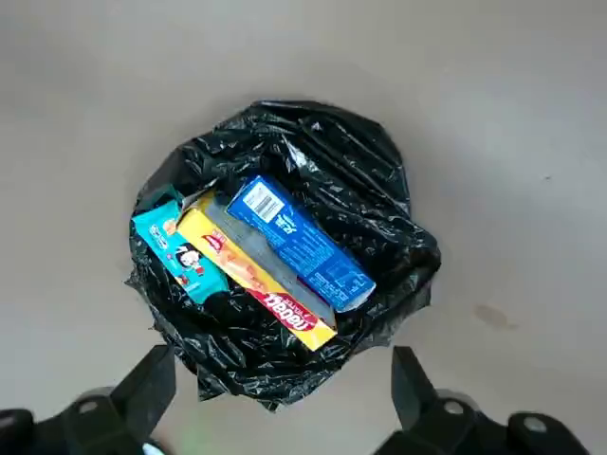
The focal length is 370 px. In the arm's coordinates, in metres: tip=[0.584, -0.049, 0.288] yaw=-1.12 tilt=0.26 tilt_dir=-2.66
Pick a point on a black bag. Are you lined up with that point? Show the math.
Black bag: at (334, 158)
Going straight down, the gripper lands at: (299, 189)
Offset right in the picture ≈ 0.036 m
Offset up in the picture ≈ 0.035 m
Picture right, in the arm's axes = (cos(yaw), sin(yaw)) = (cos(-1.12), sin(-1.12)) = (0.436, -0.900)
Picture up, in the arm's axes = (-sin(yaw), cos(yaw)) = (0.900, 0.436)
Move = offset right * picture right + offset up * picture up = 0.036 * (0.436, -0.900) + 0.035 * (0.900, 0.436) = (0.047, -0.017) m
Goal = tip + move = (0.584, -0.049) + (0.047, -0.017) = (0.631, -0.066) m
Distance to move = sqrt(0.047^2 + (-0.017)^2) = 0.050 m
Lined up (within 0.02 m)? 0.050 >= 0.02, so no
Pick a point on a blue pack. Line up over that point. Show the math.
Blue pack: at (260, 204)
Going straight down, the gripper lands at: (299, 189)
Offset right in the picture ≈ -0.038 m
Offset up in the picture ≈ -0.006 m
Picture right, in the arm's axes = (cos(yaw), sin(yaw)) = (cos(-1.12), sin(-1.12)) = (0.436, -0.900)
Picture up, in the arm's axes = (-sin(yaw), cos(yaw)) = (0.900, 0.436)
Move = offset right * picture right + offset up * picture up = -0.038 * (0.436, -0.900) + (-0.006) * (0.900, 0.436) = (-0.022, 0.032) m
Goal = tip + move = (0.584, -0.049) + (-0.022, 0.032) = (0.562, -0.017) m
Distance to move = sqrt((-0.022)^2 + 0.032^2) = 0.039 m
Lined up already (within 0.02 m)? 0.039 >= 0.02, so no
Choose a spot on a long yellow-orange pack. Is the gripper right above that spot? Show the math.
Long yellow-orange pack: at (194, 227)
Going straight down, the gripper lands at: (299, 189)
Offset right in the picture ≈ -0.097 m
Offset up in the picture ≈ -0.019 m
Picture right, in the arm's axes = (cos(yaw), sin(yaw)) = (cos(-1.12), sin(-1.12)) = (0.436, -0.900)
Picture up, in the arm's axes = (-sin(yaw), cos(yaw)) = (0.900, 0.436)
Move = offset right * picture right + offset up * picture up = -0.097 * (0.436, -0.900) + (-0.019) * (0.900, 0.436) = (-0.059, 0.079) m
Goal = tip + move = (0.584, -0.049) + (-0.059, 0.079) = (0.525, 0.030) m
Distance to move = sqrt((-0.059)^2 + 0.079^2) = 0.099 m
Lined up (within 0.02 m)? 0.099 >= 0.02, so no
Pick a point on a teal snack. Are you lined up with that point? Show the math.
Teal snack: at (194, 272)
Going straight down, the gripper lands at: (299, 189)
Offset right in the picture ≈ -0.127 m
Offset up in the picture ≈ -0.103 m
Picture right, in the arm's axes = (cos(yaw), sin(yaw)) = (cos(-1.12), sin(-1.12)) = (0.436, -0.900)
Picture up, in the arm's axes = (-sin(yaw), cos(yaw)) = (0.900, 0.436)
Move = offset right * picture right + offset up * picture up = -0.127 * (0.436, -0.900) + (-0.103) * (0.900, 0.436) = (-0.148, 0.069) m
Goal = tip + move = (0.584, -0.049) + (-0.148, 0.069) = (0.436, 0.020) m
Distance to move = sqrt((-0.148)^2 + 0.069^2) = 0.163 m
Lined up (within 0.02 m)? 0.163 >= 0.02, so no
